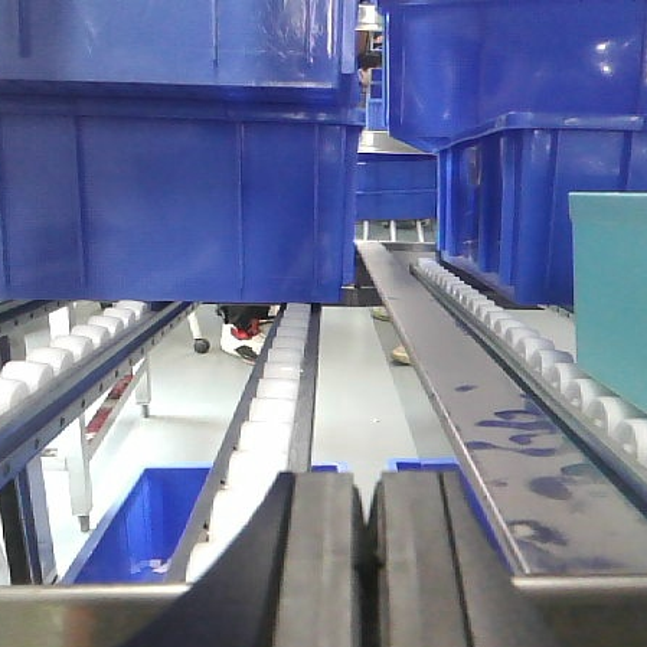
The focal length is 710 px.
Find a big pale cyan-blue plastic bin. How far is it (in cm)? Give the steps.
Pixel: (108, 198)
Edges: (147, 299), (151, 100)
Size in pixels = √((151 - 147)² + (299 - 100)²) = 199 px
Physical size ≈ 17.2 cm
Distance = focal length × physical size / size in pixels = 710 × 17.2 / 199 = 61.4 cm
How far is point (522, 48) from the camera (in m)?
0.80
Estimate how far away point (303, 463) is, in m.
0.34
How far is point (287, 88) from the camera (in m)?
0.54
